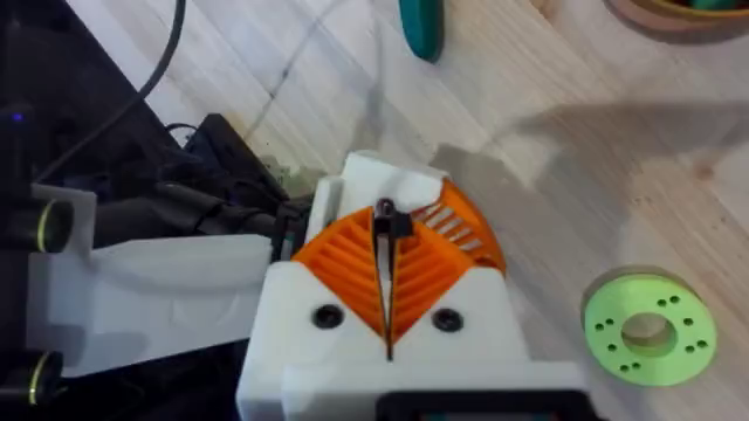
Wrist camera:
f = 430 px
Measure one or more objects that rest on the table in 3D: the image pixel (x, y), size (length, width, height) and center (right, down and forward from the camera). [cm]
green plastic ring: [688, 343], [8.8, 8.6, 1.9], [21.5, 9.2, 33.8] cm

